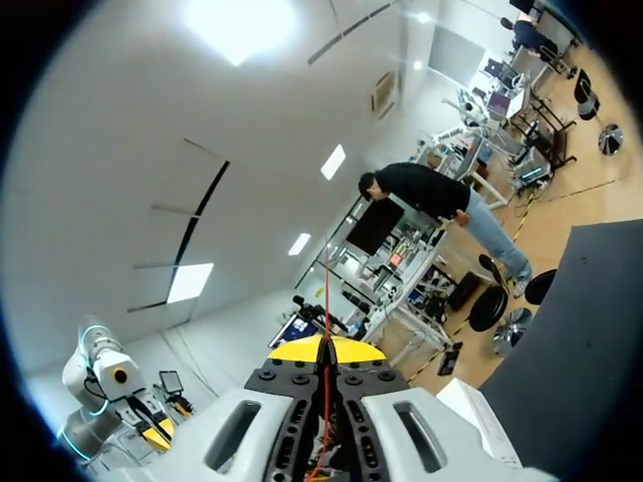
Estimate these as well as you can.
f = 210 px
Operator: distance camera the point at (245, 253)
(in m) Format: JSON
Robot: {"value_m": 3.12}
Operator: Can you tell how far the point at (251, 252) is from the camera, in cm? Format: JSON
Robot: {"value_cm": 327}
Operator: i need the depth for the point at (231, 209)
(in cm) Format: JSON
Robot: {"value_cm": 220}
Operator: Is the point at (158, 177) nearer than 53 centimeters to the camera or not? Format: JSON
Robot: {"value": false}
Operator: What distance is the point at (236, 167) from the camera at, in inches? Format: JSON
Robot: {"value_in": 73}
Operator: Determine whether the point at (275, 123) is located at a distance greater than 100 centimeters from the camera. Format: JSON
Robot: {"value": true}
